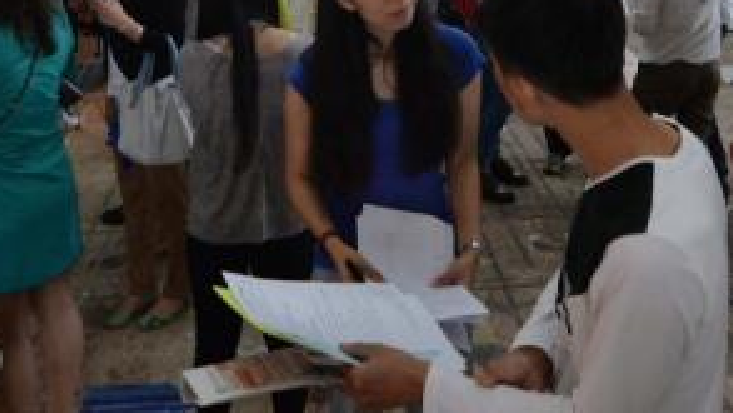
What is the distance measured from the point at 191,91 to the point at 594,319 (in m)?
1.86

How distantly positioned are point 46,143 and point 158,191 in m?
1.36

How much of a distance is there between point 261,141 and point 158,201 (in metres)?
1.66

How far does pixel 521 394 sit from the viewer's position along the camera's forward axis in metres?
1.57

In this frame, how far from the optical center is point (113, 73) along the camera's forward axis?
434 cm

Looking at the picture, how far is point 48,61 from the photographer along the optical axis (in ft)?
10.7

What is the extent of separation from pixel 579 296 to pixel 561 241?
383cm

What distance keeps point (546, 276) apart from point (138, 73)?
1.82 metres

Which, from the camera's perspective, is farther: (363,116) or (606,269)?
(363,116)

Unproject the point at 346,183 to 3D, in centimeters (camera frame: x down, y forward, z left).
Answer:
(-5, 265, 4)

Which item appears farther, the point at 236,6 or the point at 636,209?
the point at 236,6

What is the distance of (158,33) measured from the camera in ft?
13.9

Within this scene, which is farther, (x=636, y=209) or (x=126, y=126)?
(x=126, y=126)

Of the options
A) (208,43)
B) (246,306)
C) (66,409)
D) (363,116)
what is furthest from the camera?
(66,409)

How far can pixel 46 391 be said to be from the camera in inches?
147

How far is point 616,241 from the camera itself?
142 centimetres

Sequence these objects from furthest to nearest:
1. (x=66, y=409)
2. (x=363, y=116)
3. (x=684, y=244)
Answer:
(x=66, y=409) > (x=363, y=116) > (x=684, y=244)

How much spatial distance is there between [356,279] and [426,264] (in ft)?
0.50

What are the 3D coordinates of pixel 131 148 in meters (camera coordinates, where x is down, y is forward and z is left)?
(-0.19, 4.16, 0.79)

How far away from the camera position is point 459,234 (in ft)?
9.15

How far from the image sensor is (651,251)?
4.56ft

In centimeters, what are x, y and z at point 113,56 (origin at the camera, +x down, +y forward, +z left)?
(-52, 429, 87)

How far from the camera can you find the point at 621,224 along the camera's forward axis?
1.45m
